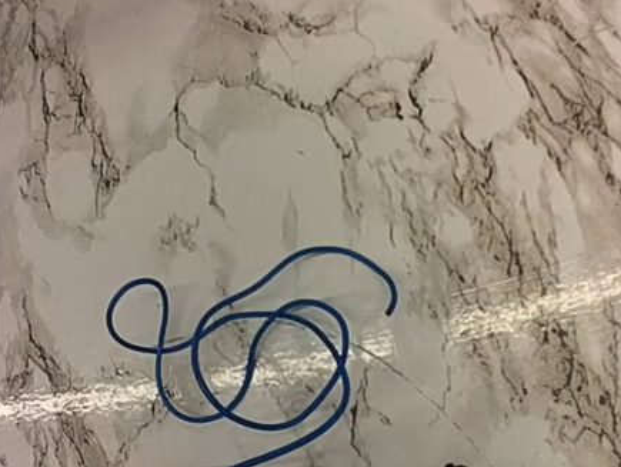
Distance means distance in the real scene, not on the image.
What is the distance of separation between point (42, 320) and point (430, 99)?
0.175 m

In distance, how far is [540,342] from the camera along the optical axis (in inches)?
5.54

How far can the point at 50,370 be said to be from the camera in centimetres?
17.6

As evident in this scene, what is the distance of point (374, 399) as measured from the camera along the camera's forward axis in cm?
14.9

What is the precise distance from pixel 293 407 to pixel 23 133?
176 millimetres

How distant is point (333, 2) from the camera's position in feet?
0.593

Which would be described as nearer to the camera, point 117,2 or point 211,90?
point 211,90

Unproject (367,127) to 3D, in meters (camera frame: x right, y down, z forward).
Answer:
(0.020, -0.036, 0.167)

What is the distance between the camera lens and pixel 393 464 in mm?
143

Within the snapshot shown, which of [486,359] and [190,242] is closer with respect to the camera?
[486,359]

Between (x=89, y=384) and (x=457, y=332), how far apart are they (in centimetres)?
13.6

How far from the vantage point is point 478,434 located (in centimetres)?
13.9

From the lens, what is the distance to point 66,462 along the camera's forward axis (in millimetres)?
167

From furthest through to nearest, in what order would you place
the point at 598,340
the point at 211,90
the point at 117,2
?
the point at 117,2 → the point at 211,90 → the point at 598,340

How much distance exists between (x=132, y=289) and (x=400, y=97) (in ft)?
0.392

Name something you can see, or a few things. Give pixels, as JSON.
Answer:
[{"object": "faint thin pale wire", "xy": [436, 404]}]

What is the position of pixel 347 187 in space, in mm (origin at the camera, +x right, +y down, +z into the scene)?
(12, -15, 164)

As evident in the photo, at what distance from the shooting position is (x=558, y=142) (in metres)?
0.151
